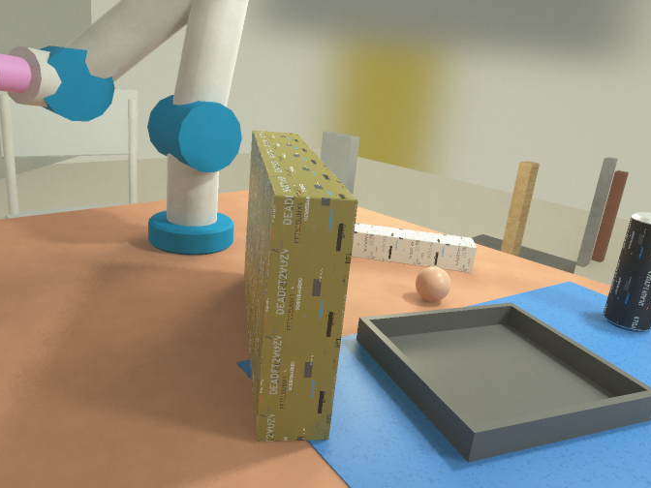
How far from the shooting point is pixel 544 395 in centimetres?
48.1

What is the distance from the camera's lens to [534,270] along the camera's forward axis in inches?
32.25

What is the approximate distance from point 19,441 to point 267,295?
7.84 inches

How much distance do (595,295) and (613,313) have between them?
0.098 meters

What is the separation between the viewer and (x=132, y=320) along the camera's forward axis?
542mm

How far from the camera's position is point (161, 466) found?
355mm

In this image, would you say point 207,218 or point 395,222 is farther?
point 395,222

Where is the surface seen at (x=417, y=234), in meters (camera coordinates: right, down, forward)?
(0.135, -0.014, 0.799)

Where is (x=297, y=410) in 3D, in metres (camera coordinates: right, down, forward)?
(-0.020, 0.119, 0.383)

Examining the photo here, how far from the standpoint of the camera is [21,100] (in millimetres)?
669

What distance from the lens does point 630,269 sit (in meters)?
0.625

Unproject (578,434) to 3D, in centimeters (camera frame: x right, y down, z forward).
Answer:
(20.2, 15.1, 43.2)

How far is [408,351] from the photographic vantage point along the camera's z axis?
0.530 m

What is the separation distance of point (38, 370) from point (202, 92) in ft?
1.313

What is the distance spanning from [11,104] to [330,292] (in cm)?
158.5

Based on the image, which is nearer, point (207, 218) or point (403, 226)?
point (207, 218)

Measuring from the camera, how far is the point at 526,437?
1.335 ft

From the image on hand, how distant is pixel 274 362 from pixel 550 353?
0.329 meters

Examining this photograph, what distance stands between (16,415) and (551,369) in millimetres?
466

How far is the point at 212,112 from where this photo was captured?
0.690 meters
